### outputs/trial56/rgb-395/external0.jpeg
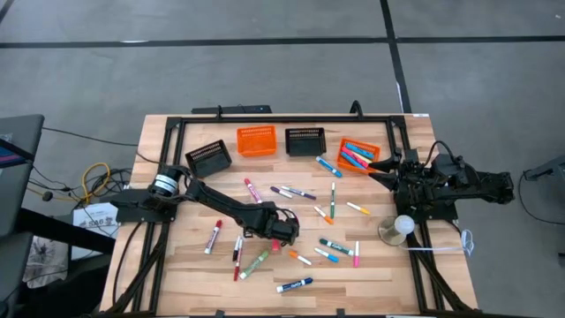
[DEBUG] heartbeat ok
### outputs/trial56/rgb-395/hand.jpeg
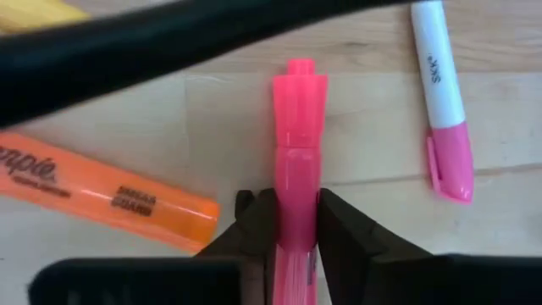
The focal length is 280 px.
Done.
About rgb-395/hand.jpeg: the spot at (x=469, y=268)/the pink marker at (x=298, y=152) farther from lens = The pink marker at (x=298, y=152).
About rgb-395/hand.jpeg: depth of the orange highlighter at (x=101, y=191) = 3.2 inches.
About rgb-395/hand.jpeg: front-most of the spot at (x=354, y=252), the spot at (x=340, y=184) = The spot at (x=354, y=252).
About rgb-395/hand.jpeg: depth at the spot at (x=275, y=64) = 3.6 inches.
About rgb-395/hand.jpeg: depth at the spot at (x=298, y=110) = 3.5 inches.
